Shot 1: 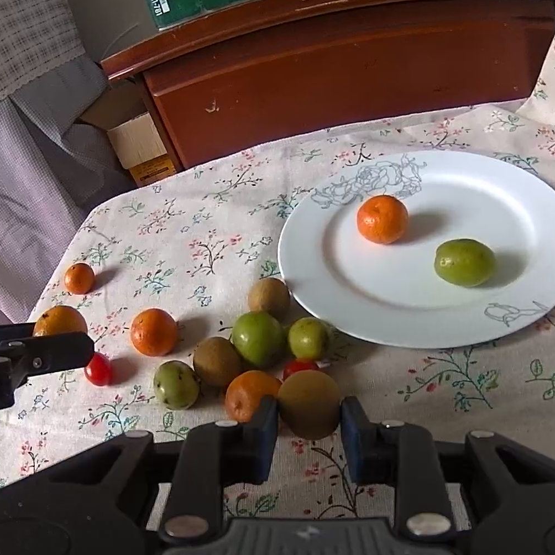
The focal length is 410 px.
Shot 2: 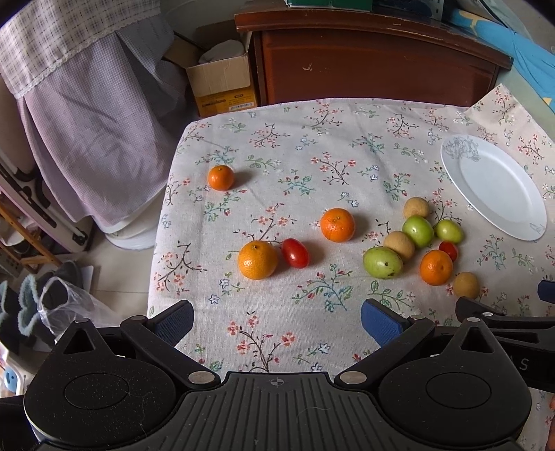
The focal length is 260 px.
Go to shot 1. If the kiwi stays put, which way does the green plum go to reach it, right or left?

left

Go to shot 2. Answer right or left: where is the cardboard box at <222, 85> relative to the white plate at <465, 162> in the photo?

left

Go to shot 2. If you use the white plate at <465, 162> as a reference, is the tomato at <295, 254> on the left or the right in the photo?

left

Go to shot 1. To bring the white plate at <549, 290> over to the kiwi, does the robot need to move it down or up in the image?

down

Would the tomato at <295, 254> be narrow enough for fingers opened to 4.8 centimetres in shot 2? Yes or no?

yes

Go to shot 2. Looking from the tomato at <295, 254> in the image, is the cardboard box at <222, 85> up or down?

up

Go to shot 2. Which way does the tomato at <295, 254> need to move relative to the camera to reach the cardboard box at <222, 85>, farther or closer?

farther

